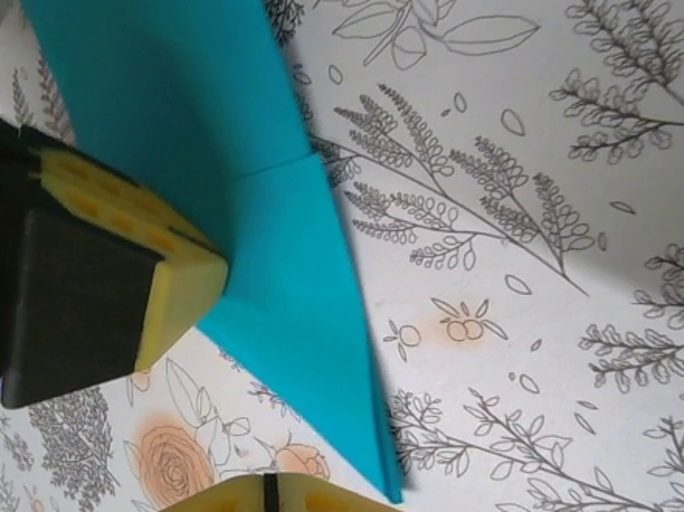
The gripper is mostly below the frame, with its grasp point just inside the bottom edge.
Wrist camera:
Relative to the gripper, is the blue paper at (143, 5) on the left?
yes
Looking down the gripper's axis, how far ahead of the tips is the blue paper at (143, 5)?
14.0 cm
